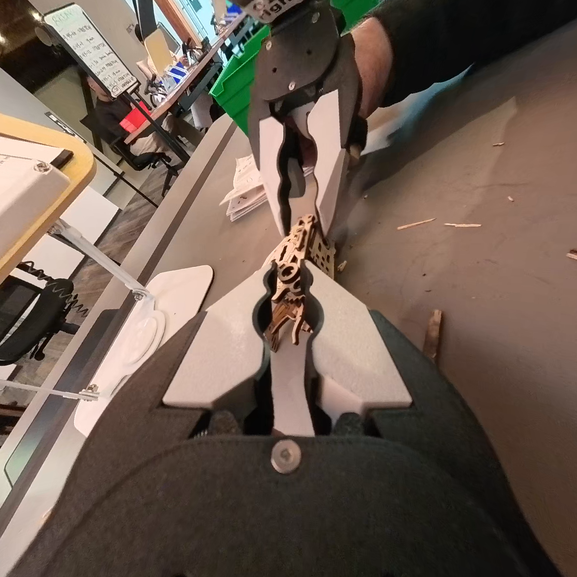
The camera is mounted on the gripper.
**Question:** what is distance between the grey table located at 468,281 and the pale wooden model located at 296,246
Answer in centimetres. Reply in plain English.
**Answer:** Just about 11.2 centimeters.

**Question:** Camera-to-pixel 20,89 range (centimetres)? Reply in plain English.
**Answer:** Approximately 385.3 centimeters.

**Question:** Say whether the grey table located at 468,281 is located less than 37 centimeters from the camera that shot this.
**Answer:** yes

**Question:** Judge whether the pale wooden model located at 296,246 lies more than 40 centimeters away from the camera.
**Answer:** no

